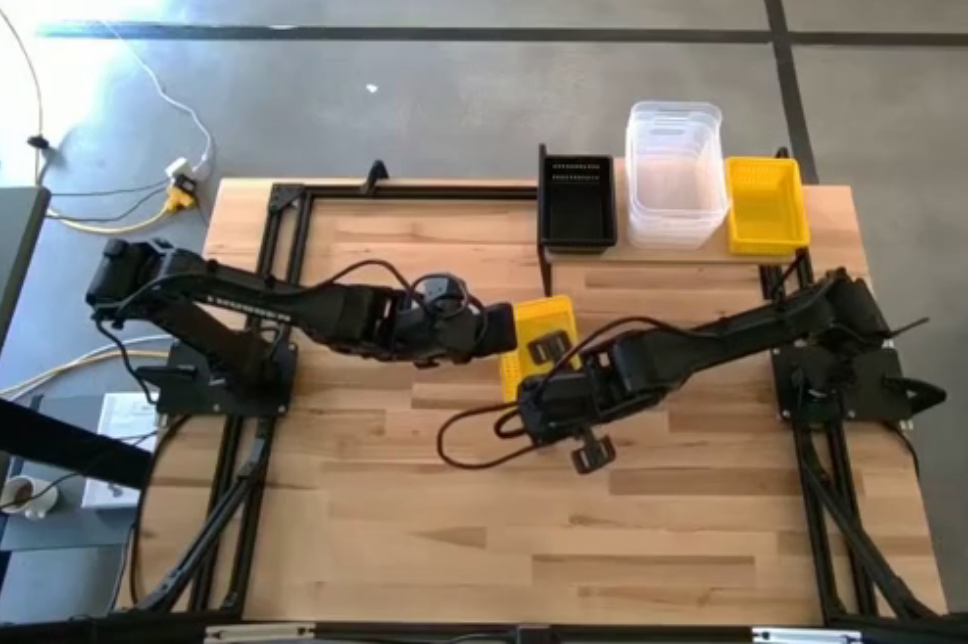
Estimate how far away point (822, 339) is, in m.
0.657
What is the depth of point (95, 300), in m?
0.674
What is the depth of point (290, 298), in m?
0.693
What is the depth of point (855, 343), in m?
0.651
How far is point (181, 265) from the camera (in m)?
0.657
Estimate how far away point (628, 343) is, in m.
0.647
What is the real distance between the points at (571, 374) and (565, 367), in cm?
12.3
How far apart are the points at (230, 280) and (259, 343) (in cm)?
27.8
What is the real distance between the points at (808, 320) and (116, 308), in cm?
72.2
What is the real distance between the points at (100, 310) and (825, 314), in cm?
76.2
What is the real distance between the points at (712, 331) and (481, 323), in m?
0.289
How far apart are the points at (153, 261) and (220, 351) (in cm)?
19.0
